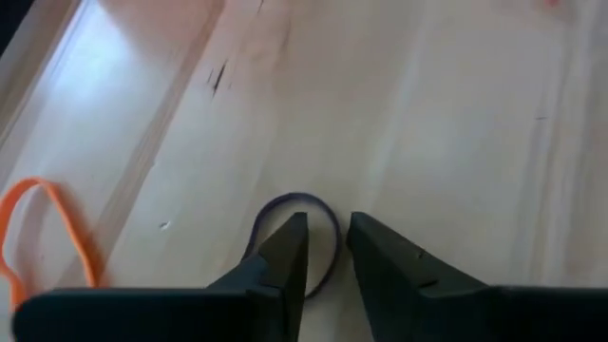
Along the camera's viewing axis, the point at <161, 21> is 4.8 inches out.
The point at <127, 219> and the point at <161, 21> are 3.1 inches apart.
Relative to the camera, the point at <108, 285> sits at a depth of 4.0 inches.
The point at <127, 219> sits 4.2 inches from the camera.
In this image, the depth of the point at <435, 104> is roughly 4.1 inches.
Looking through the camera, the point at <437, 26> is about 4.3 inches away.
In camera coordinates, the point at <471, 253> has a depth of 3.7 inches.
